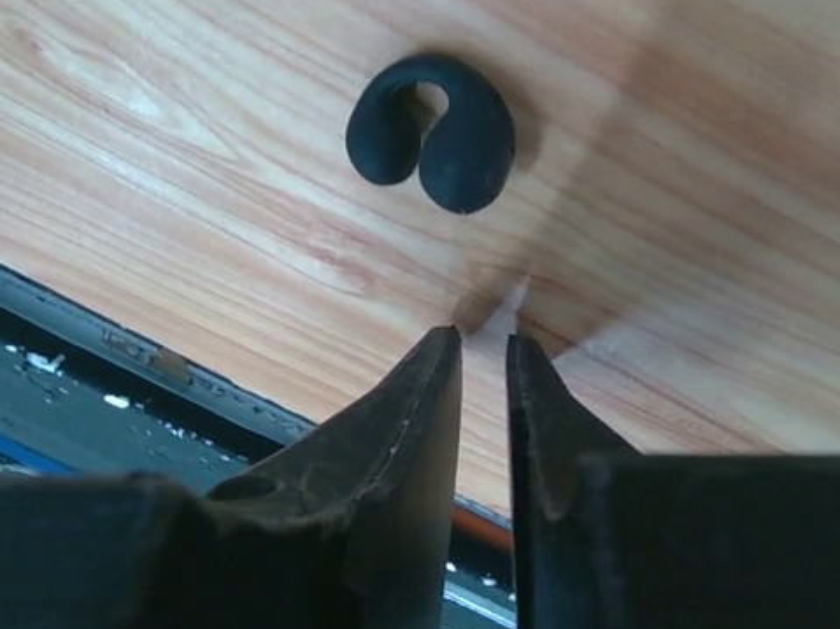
- the black earbud estimated length: 2.6 cm
- the black earbud physical width: 1.8 cm
